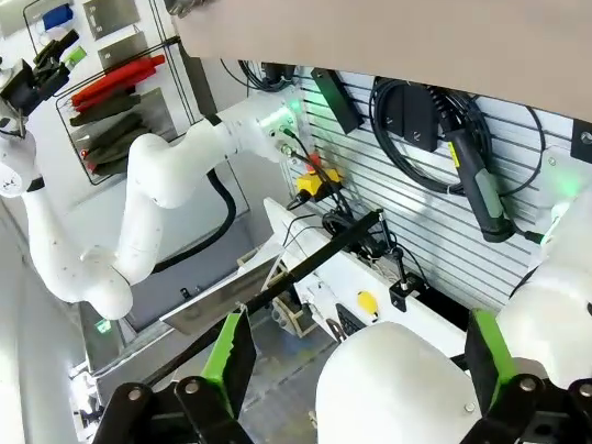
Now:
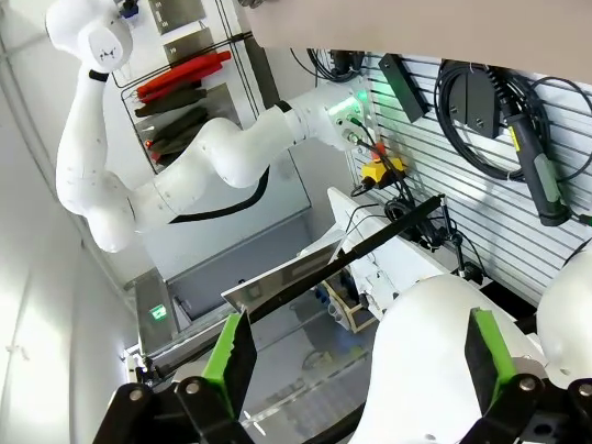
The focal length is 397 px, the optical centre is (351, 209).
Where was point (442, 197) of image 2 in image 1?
[380, 211]
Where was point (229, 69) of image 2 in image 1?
[163, 74]
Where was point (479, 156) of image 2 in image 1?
[417, 169]
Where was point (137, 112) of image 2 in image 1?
[72, 121]
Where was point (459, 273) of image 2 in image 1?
[401, 285]
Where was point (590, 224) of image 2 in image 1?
[537, 242]
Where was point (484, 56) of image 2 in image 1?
[423, 74]
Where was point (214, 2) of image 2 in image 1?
[148, 4]
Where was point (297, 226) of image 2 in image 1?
[236, 230]
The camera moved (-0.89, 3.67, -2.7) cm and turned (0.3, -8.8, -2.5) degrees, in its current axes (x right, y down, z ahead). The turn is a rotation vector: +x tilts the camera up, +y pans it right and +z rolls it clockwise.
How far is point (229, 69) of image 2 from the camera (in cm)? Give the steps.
Match in image 1: (163, 74)
Lens distortion: too large to triangulate
Depth ~ 429.7 cm
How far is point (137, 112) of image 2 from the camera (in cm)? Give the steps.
Match in image 1: (72, 121)
Lens distortion: too large to triangulate
Depth ~ 391.3 cm
